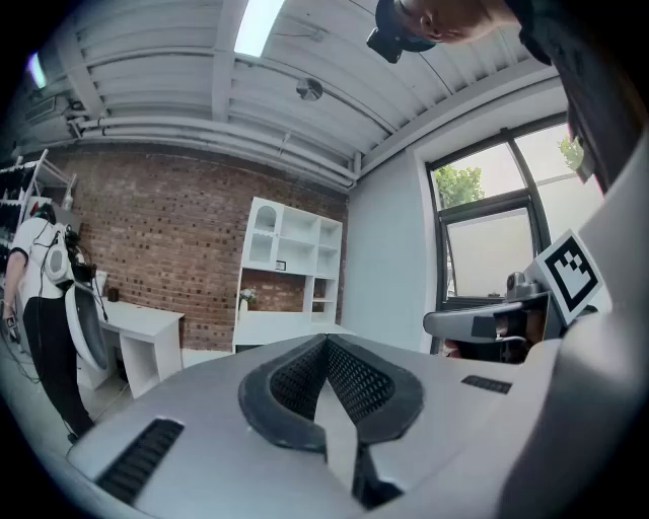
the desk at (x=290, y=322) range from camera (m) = 1.426
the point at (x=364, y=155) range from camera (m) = 1.820
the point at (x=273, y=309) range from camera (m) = 1.577
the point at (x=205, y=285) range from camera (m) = 1.252
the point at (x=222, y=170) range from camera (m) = 1.389
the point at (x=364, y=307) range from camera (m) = 1.736
